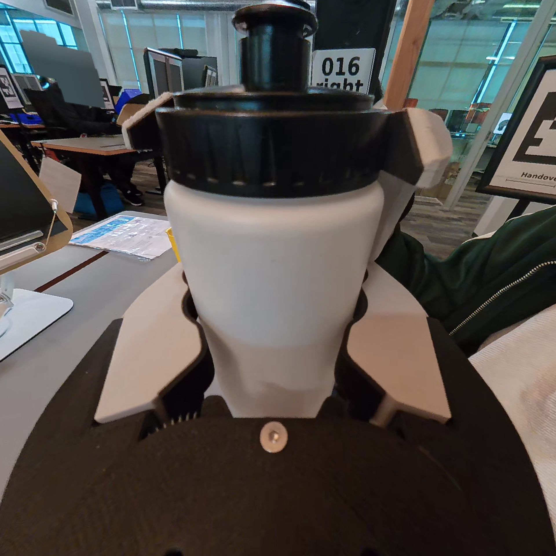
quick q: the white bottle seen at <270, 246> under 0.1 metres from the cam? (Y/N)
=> Y.
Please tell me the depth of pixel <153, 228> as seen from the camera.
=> About 0.743 metres from the camera.
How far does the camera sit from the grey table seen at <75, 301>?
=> The grey table seen at <75, 301> sits about 0.461 metres away.
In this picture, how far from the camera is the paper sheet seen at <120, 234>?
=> The camera is 0.695 metres from the paper sheet seen at <120, 234>.
